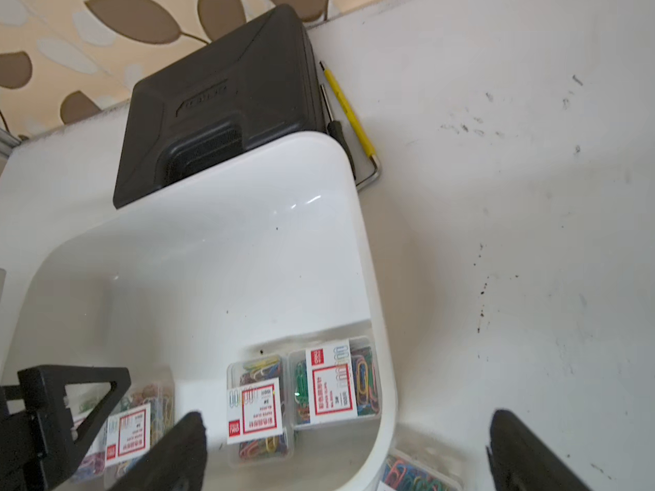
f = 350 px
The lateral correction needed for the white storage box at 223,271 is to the left.
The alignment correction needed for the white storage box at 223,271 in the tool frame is 0.122 meters to the left and 0.098 meters down.
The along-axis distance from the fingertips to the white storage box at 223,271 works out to 0.236 meters.
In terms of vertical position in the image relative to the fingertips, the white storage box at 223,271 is further up.
